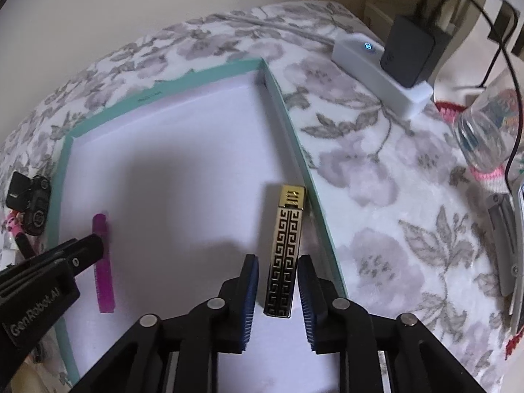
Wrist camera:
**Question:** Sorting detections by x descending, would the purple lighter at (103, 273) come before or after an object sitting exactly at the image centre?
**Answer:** after

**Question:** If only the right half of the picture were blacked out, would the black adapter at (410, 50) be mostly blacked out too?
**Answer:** yes

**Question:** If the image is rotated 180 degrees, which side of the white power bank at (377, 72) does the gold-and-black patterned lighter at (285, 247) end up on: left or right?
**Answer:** right

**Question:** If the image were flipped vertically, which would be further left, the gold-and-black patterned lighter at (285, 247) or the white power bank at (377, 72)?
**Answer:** the gold-and-black patterned lighter

